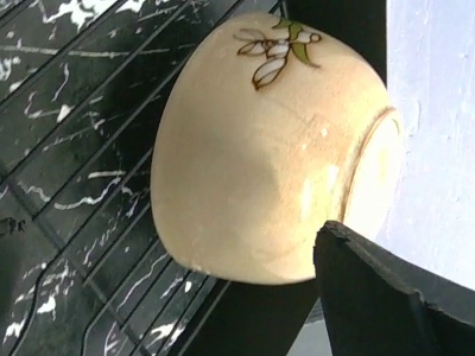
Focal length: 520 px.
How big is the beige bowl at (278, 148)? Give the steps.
Physical size: about 10.0 cm
Edge pixels: (239, 280), (315, 31)
Size in pixels = sqrt((315 - 239)^2 + (280 - 31)^2) = 260 px
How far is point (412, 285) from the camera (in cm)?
9.3
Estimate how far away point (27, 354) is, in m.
0.201
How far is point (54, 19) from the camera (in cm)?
17.0
